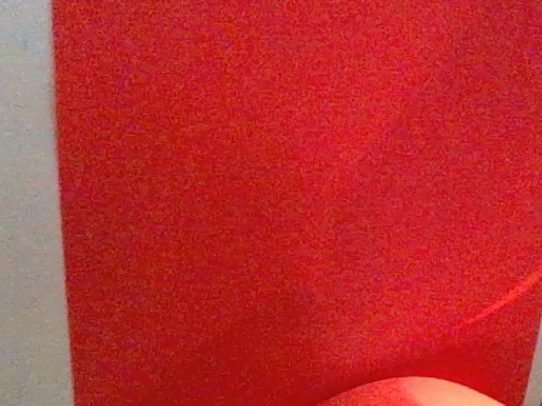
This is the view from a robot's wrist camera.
Camera-to-point at (528,2) range, in meters? Use a full sentence.
The distance between the camera and the point at (528,2) comes out to 0.108 m.

Using depth, how far is the point at (528,2) from the point at (501,143), in meters? Use a full sentence.
Going straight from the point at (528,2) to the point at (501,143) covers 0.028 m.

Let me know whether the point at (212,318) is farther from the camera than 0.1 m.
No.

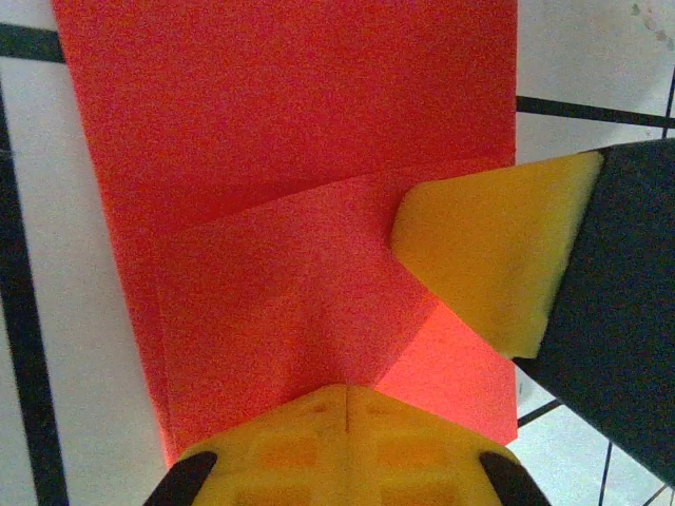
Camera-to-point at (476,460) range, in meters? Use a full sentence.
The distance between the camera and the point at (476,460) comes out to 0.061 m.

Using depth, how far is the point at (508,376) from the point at (214,261), in meters? Use a full sentence.
Going straight from the point at (508,376) to the point at (214,261) covers 0.100 m.

Let me know whether the point at (566,234) is farther from the camera than 0.1 m.
No.

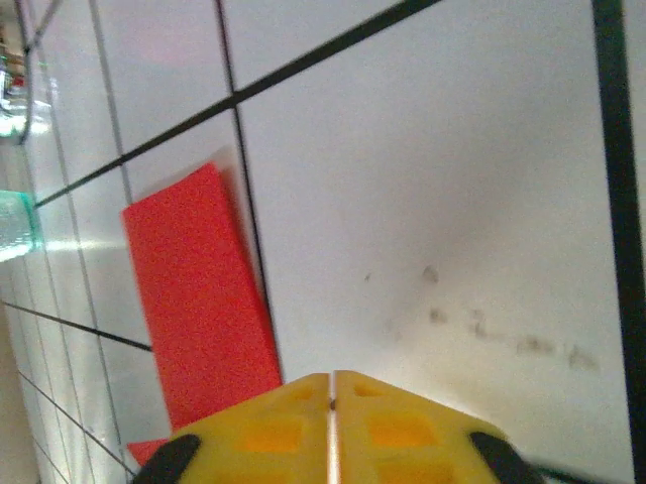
Camera-to-point at (526,352) range, in meters? Use a full sentence.
The distance between the camera and the point at (526,352) comes out to 0.080 m.

Using depth, how far is the point at (438,392) from the point at (295,203), in meters? Use a full sentence.
Going straight from the point at (438,392) to the point at (295,203) covers 0.064 m.

Let me know whether the point at (496,89) is farther from the camera than 0.1 m.
No.

